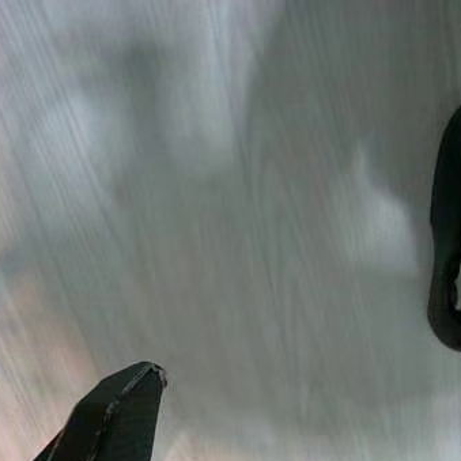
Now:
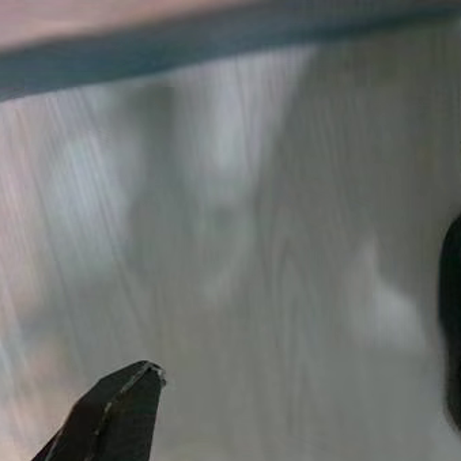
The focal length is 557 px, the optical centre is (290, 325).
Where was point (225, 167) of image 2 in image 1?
[196, 70]
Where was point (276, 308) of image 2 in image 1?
[262, 221]
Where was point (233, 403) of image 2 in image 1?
[224, 325]
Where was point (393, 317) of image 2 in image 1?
[385, 223]
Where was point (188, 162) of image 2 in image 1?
[156, 66]
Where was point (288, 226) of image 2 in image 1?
[269, 131]
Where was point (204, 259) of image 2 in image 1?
[182, 173]
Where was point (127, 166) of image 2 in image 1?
[91, 76]
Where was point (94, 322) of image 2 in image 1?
[74, 251]
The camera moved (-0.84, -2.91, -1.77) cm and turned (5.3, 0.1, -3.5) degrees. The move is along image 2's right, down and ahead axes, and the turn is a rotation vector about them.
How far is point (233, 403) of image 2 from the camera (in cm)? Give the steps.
Same point in image 1: (224, 325)
Lens distortion: small
Corrected for the turn = (224, 325) rotated by (-5.3, -0.1, 3.5) degrees = (221, 373)
Shift in y = 373 - 403 = -30 px
Pixels from centre = 373 - 325 = 48 px
Depth = (focal length × move down - pixels from centre × move ahead) / shift = (557 × (-2.91) - 48 × (-1.77)) / (-30) = (-1620.87 - (-84.96)) / (-30) = -1535.91 / (-30) = 51.2 cm
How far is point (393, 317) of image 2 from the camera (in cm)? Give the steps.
Same point in image 1: (385, 223)
Lens distortion: small
Corrected for the turn = (385, 223) rotated by (-5.3, -0.1, 3.5) degrees = (387, 281)
Shift in y = 281 - 317 = -36 px
Pixels from centre = 281 - 325 = -44 px
Depth = (focal length × move down - pixels from centre × move ahead) / shift = (557 × (-2.91) - (-44) × (-1.77)) / (-36) = (-1620.87 - 77.88) / (-36) = -1698.75 / (-36) = 47.2 cm
